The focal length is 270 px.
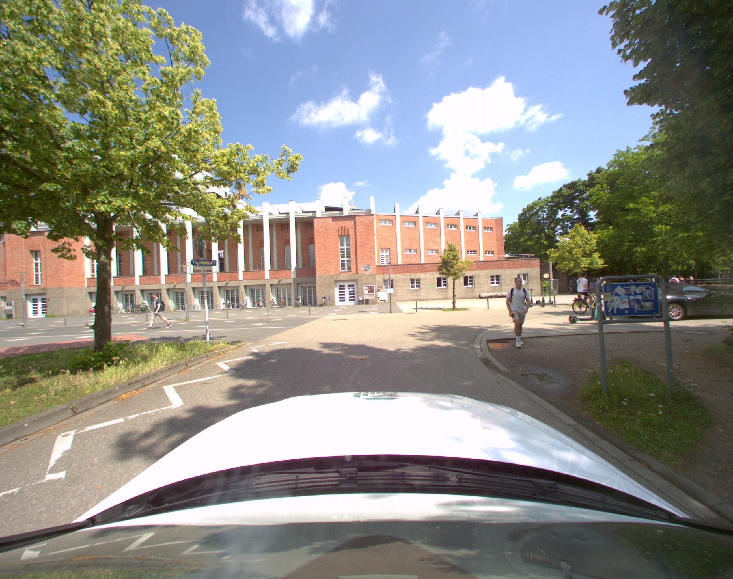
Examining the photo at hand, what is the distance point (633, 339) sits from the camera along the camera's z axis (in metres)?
6.80

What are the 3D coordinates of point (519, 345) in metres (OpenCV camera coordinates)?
(3.75, 1.43, 6.94)

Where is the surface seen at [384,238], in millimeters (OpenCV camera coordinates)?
(1544, -5738, 32227)

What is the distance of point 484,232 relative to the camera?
38245 millimetres

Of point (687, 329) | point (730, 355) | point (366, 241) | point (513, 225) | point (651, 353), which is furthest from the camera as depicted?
point (513, 225)

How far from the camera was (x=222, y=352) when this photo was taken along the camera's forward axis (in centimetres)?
665

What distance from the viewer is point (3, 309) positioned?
31.8 meters

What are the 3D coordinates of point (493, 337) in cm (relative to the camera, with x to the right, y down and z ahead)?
(348, 141, 782)

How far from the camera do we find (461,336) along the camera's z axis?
834 cm

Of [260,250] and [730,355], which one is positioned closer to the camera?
[730,355]

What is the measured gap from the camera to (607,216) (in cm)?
3609

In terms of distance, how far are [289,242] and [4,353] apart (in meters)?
25.7

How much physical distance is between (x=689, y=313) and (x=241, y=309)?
102ft

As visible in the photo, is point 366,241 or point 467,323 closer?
point 467,323

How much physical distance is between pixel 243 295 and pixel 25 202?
26.2 metres

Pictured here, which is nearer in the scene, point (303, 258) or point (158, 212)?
point (158, 212)

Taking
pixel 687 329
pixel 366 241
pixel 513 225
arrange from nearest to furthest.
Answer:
1. pixel 687 329
2. pixel 366 241
3. pixel 513 225

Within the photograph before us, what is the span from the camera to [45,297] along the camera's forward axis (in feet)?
94.9

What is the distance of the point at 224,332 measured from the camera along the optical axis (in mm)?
10855

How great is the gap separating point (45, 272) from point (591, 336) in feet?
149

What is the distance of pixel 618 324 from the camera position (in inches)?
355

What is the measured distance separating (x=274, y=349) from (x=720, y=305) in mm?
9044

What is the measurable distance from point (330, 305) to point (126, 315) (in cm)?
1967
